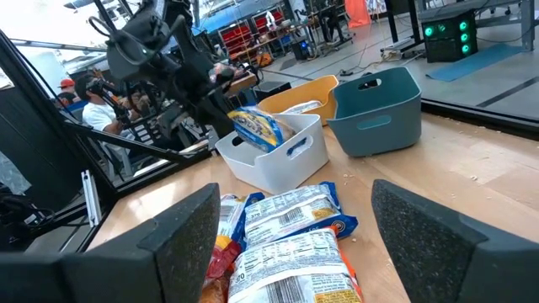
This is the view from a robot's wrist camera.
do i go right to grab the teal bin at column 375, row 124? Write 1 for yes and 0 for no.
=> 1
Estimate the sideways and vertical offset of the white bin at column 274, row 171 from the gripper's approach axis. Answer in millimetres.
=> 4 mm left, 119 mm down
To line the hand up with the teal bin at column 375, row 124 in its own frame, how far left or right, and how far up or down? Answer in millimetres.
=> 147 mm right, 45 mm down
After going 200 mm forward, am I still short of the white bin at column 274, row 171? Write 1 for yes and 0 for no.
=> 1
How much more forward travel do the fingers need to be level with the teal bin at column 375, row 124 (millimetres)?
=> roughly 297 mm
